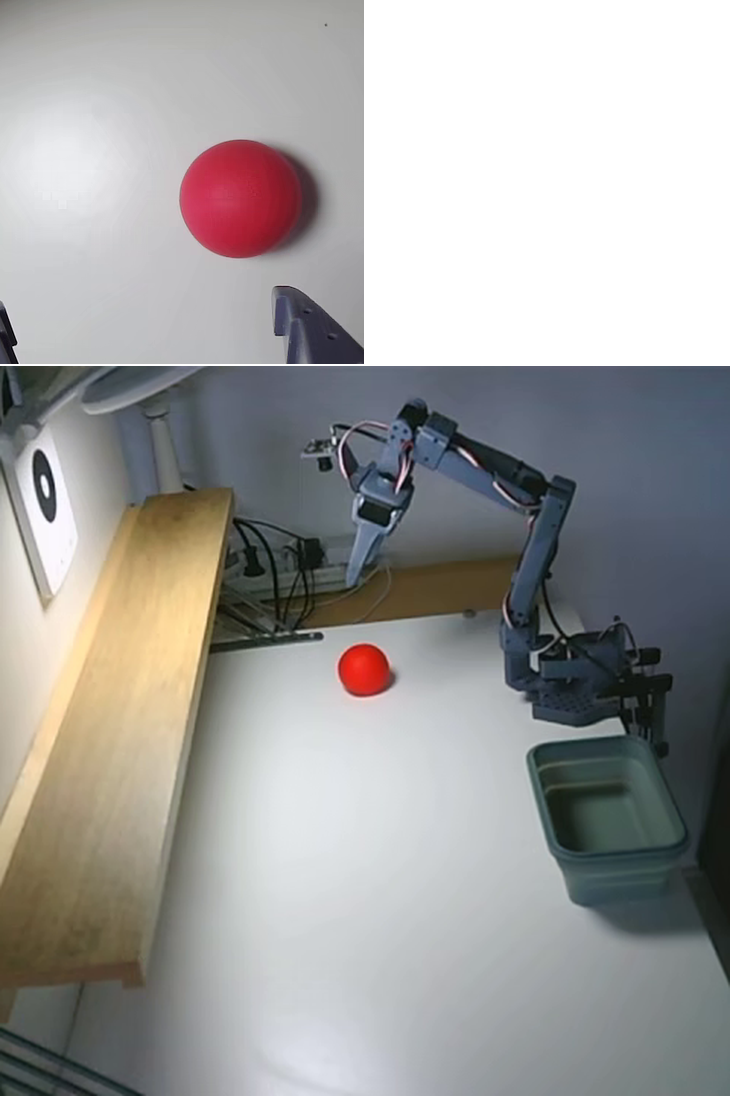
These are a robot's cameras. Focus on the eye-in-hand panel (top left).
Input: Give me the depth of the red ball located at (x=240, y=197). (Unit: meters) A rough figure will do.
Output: about 0.22 m
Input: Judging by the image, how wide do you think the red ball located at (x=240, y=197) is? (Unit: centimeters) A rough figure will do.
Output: about 6 cm
